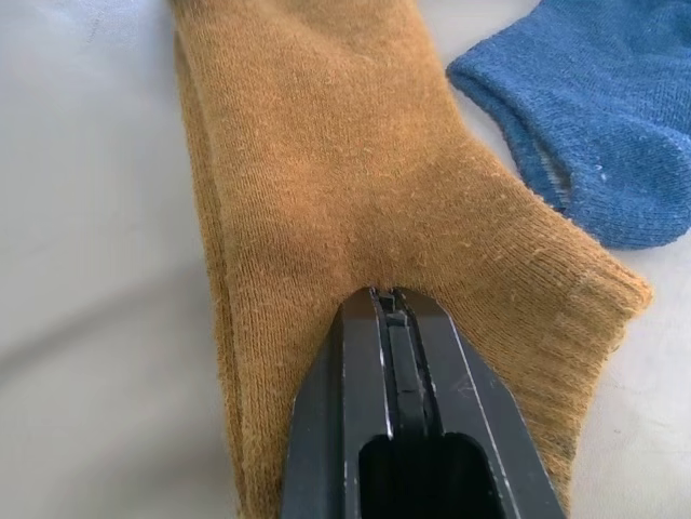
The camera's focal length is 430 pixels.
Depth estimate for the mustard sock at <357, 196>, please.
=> 10.5 centimetres from the camera.
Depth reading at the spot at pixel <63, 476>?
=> 8.4 centimetres or so.
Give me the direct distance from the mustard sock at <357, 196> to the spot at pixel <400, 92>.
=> Roughly 3.7 centimetres in a straight line.
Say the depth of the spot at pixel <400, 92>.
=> 12.0 centimetres from the camera.
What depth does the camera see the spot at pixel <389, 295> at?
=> That's 9.2 centimetres.
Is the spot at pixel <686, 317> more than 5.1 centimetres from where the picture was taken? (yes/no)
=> Yes
